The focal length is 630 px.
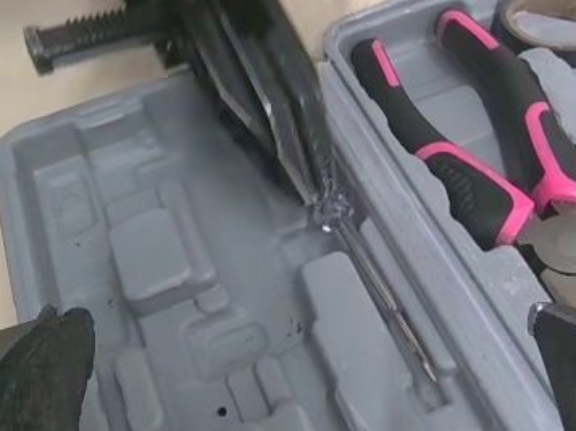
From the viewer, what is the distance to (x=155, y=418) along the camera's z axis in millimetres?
166

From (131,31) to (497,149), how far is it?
0.415 ft

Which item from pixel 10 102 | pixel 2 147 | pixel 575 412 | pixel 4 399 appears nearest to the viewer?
pixel 4 399

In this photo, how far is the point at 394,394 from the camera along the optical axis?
0.17 metres

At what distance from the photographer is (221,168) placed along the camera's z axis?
0.22 metres

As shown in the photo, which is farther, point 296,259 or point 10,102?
point 10,102

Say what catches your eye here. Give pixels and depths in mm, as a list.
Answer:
- thin metal shaft [384,297]: 183 mm

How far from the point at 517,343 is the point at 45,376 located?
0.426ft

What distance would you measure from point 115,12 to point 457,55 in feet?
0.41

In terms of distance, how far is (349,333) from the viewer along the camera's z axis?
17.6 centimetres

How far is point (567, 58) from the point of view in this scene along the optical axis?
9.50 inches

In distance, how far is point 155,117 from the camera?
0.777 ft

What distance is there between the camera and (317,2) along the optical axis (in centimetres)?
28.8

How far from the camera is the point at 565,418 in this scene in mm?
91

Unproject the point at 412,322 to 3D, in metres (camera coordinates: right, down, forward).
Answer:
(0.034, 0.030, 0.176)

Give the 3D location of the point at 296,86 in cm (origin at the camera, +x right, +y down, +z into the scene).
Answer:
(0.2, -3.8, 19.1)

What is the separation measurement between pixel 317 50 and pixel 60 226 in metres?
0.13
